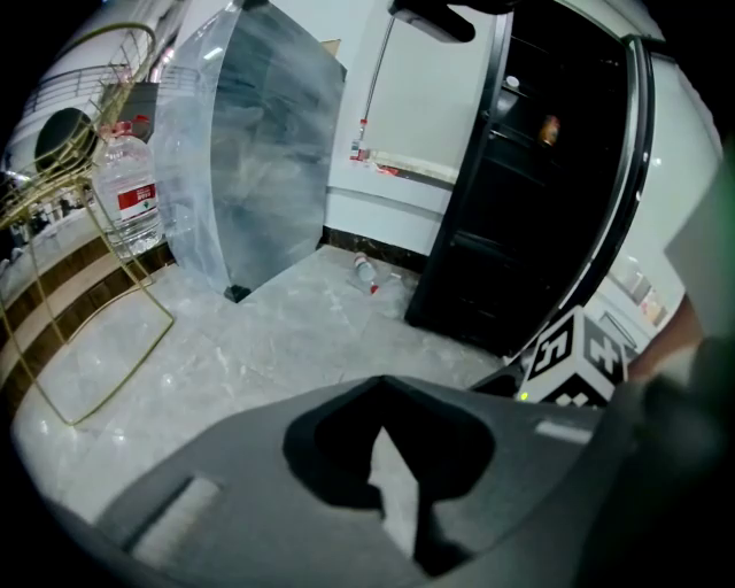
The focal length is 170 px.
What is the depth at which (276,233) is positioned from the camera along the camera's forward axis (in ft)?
1.756

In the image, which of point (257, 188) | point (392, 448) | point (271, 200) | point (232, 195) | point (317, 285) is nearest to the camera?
point (392, 448)

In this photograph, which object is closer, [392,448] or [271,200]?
[392,448]

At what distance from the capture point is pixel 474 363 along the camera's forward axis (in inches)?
18.02

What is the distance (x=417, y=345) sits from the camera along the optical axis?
0.480m

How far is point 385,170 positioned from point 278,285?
823 mm

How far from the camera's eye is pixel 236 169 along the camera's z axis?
0.306 m

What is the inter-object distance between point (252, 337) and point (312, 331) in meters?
0.159

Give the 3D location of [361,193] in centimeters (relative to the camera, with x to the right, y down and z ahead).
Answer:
(-5.6, -44.1, 73.8)

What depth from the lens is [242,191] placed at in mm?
353

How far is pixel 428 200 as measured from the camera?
2.239 ft

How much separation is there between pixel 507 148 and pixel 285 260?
2.916 ft

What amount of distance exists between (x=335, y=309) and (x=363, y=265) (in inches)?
8.87

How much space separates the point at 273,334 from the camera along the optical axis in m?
0.409

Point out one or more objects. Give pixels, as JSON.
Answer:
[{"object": "fridge", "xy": [540, 173]}, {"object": "large water bottle", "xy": [136, 194]}, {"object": "clear plastic bin", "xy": [254, 139]}, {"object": "gold wire chair", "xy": [71, 184]}]

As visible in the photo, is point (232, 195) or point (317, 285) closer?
point (232, 195)

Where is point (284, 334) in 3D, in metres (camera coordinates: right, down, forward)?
(-0.231, 0.116, 0.416)

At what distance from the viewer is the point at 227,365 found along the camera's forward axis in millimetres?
308
